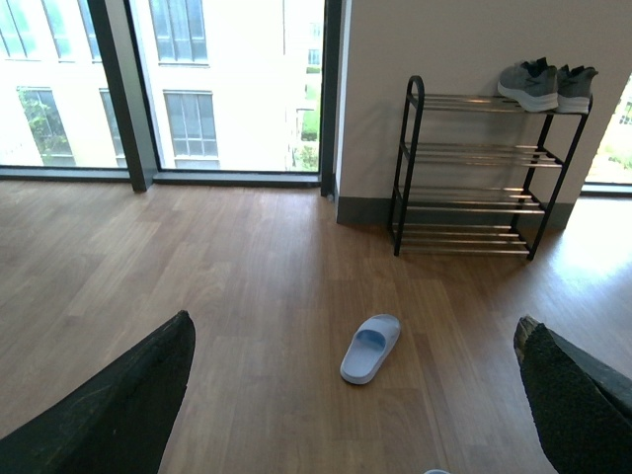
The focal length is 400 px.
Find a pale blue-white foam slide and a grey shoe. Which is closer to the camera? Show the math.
Pale blue-white foam slide: pixel (376, 336), depth ≈ 88.2 cm
Grey shoe: pixel (529, 83), depth ≈ 103.5 cm
Compare the depths: 88.2 < 103.5
Closer: pale blue-white foam slide
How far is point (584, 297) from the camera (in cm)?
106.5
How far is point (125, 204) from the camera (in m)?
1.58
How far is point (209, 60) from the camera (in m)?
1.75
